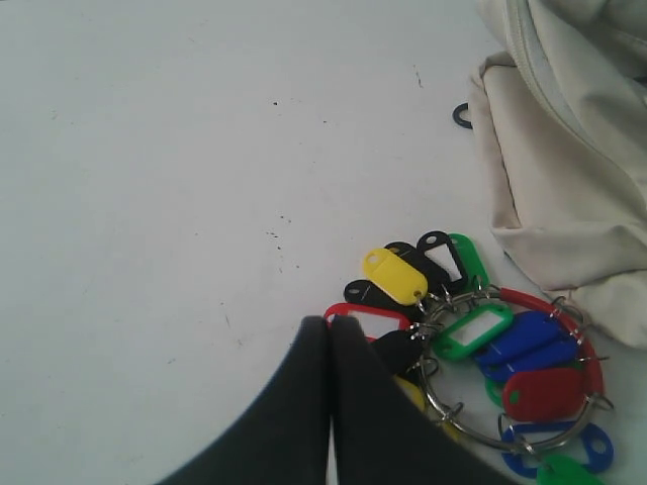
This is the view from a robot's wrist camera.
Prompt: Looking at this photo, would you say the surface at (322, 254) is nearer to the camera than the surface at (570, 267)? Return a boolean.
Response: false

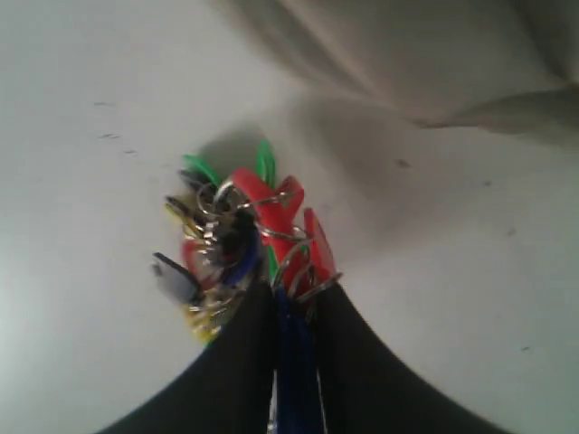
Prompt: Looking at this photo, would you say the surface at (176, 170) is nearer to the camera than the surface at (567, 188)? Return a boolean.
Response: false

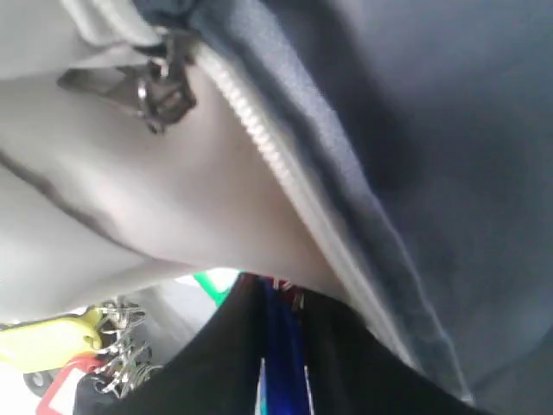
Prompt: Looking at this photo, would you say the surface at (211, 386) is nearer to the camera than the yellow tag at (43, 341)? Return a boolean.
Response: true

